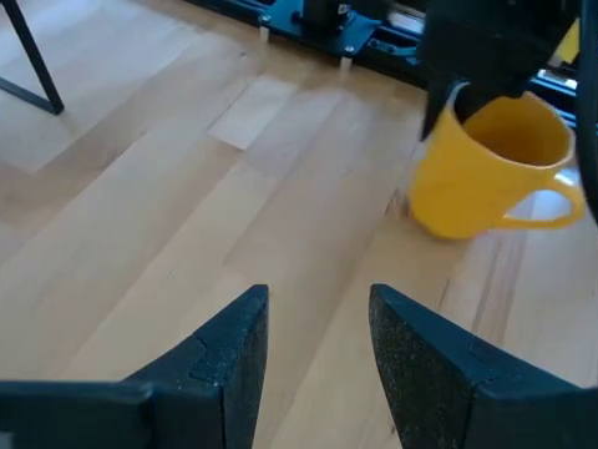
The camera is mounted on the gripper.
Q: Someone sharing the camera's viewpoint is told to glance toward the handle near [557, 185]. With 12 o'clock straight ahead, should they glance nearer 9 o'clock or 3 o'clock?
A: 3 o'clock.
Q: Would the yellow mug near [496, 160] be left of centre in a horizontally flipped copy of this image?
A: Yes.
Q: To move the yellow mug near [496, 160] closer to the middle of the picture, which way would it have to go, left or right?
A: Left.
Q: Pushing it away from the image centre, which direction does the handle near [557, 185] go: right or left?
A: Right.
